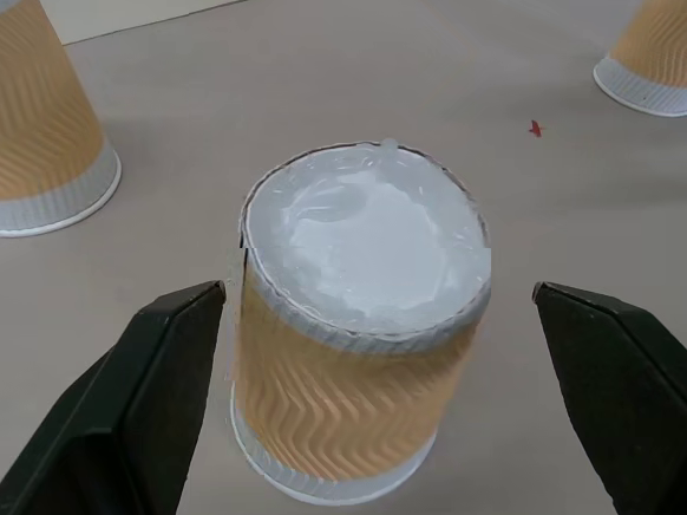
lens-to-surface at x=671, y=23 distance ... 27.9 cm
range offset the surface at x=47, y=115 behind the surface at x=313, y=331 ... 8.6 cm
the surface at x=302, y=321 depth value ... 9.1 cm
